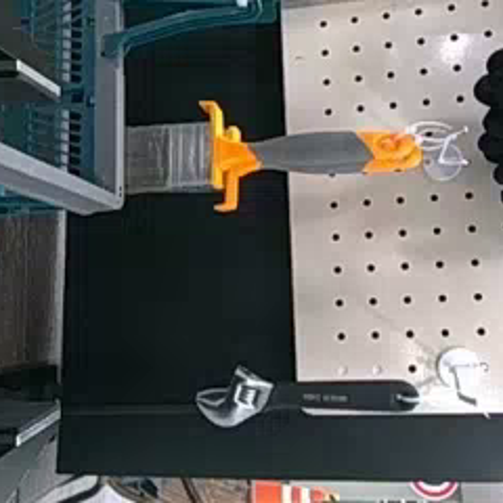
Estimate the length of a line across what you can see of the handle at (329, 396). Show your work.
Real size ≈ 9.9 cm
Opposite edges: (271, 396), (418, 396)
Size in pixels = 418 - 271 = 147 px
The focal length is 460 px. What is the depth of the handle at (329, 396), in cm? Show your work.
Depth = focal length · real size / size in pixels = 460 · 9.9 / 147 = 31.0 cm
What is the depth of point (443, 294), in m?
0.391
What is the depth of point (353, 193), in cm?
41.1
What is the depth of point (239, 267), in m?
0.445
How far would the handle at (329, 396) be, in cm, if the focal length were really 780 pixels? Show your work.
Depth = focal length · real size / size in pixels = 780 · 9.9 / 147 = 52.5 cm
